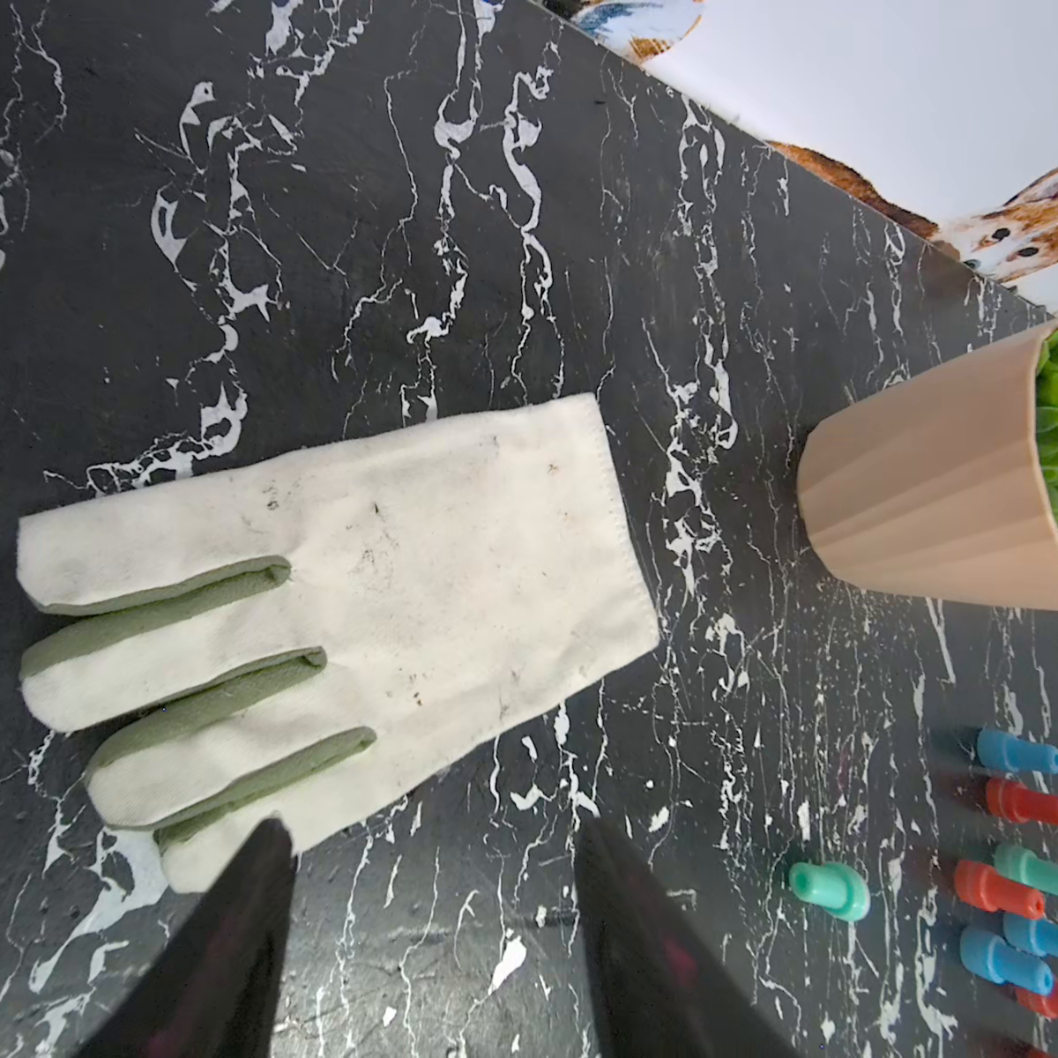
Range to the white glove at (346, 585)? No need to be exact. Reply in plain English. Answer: From the lens, the white glove at (346, 585) is about 23 centimetres away.
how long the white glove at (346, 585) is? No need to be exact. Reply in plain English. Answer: The longest visible dimension of the white glove at (346, 585) is 26 centimetres.
